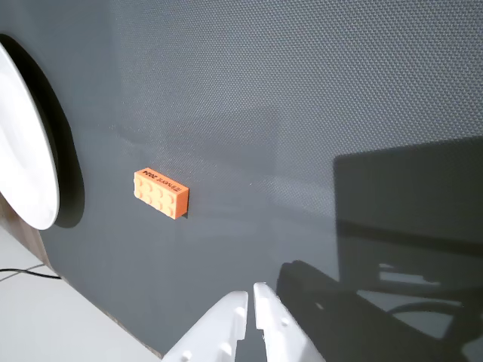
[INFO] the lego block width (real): 0.020 m
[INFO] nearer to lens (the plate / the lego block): the lego block
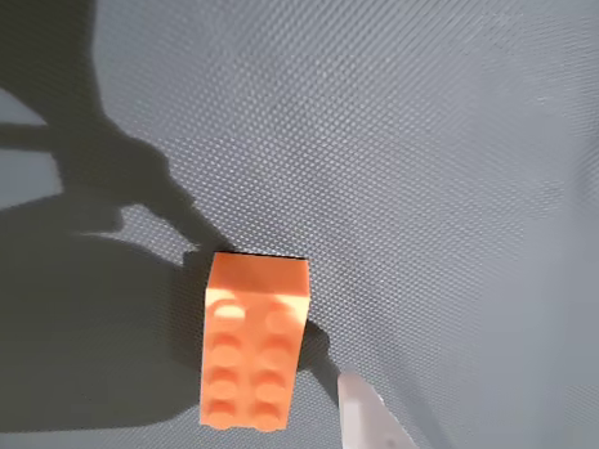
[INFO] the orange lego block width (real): 0.020 m
